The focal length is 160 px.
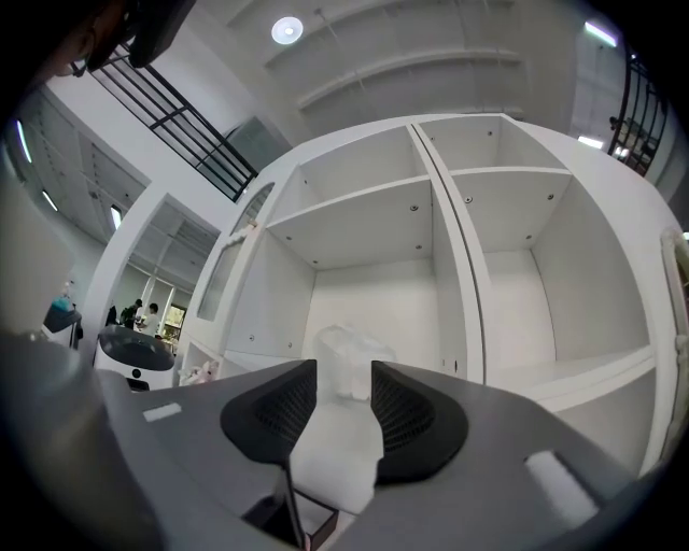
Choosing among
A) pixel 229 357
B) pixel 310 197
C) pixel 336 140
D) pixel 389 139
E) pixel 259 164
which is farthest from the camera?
pixel 259 164

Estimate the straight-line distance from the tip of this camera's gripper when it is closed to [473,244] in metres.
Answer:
0.19

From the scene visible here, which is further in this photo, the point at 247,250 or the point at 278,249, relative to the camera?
the point at 278,249

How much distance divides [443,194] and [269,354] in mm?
494

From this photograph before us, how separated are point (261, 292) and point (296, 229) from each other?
18.0 centimetres

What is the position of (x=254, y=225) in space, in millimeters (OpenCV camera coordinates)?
(-244, -137, 397)

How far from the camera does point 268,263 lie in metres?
0.40

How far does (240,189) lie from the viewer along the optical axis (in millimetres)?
2067

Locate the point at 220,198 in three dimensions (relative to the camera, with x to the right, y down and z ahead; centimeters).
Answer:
(-156.1, -97.1, 162.9)

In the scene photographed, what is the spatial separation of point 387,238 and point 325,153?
0.39 metres

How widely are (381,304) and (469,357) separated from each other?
31.6cm

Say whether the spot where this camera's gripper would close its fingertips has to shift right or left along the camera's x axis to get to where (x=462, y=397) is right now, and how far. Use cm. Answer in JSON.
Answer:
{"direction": "right", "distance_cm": 5.6}

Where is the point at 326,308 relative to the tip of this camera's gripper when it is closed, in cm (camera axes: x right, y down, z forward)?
(-5.1, 4.9, 40.0)

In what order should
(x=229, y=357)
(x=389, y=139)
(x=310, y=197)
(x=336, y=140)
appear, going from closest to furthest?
(x=229, y=357) < (x=389, y=139) < (x=310, y=197) < (x=336, y=140)

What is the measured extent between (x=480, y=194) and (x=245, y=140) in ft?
13.10

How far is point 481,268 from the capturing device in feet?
0.48

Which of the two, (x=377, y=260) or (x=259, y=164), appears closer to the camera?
(x=377, y=260)

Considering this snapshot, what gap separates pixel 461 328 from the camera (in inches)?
5.89

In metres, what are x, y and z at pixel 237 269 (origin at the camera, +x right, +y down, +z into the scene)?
(-0.255, -0.015, 0.344)

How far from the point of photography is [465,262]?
157 mm

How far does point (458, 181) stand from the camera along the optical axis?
21.9 cm

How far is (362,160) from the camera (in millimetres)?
498

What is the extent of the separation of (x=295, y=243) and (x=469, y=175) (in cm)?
43.1

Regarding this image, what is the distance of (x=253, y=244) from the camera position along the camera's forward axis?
1.196 ft

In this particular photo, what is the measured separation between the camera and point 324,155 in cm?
49.4

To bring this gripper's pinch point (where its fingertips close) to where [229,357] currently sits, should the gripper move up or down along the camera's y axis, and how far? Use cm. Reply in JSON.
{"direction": "down", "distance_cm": 11.2}

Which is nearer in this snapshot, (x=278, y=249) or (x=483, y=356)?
(x=483, y=356)
